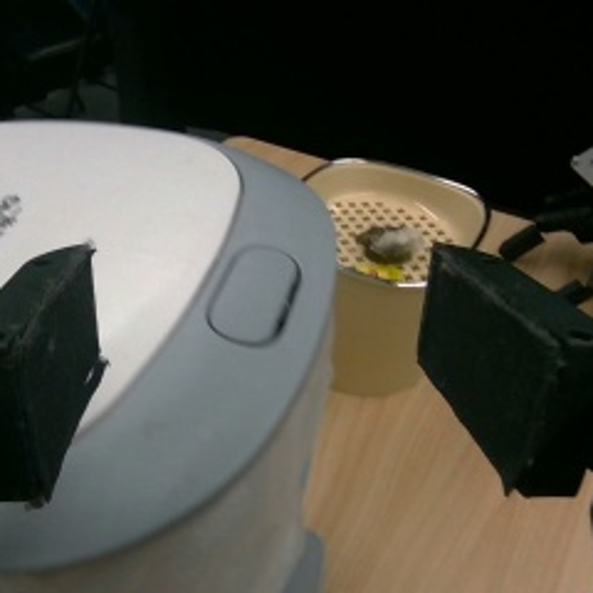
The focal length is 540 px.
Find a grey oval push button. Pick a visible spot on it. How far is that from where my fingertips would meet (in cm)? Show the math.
Where the fingertips would meet: at (272, 306), depth ≈ 11.2 cm
Grey oval push button: at (253, 295), depth ≈ 15.5 cm
Forward = object depth - fingertip depth = 15.5 - 11.2 = 4.3 cm
Right of the fingertips ≈ -0.2 cm
Down from the fingertips ≈ -0.2 cm
Straight-line distance = √(forward² + right² + down²) = √(4.3² + (-0.2)² + (-0.2)²) = 4.3 cm
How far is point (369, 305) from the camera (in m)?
0.36
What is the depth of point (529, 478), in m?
0.08
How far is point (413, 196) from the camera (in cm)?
43.3
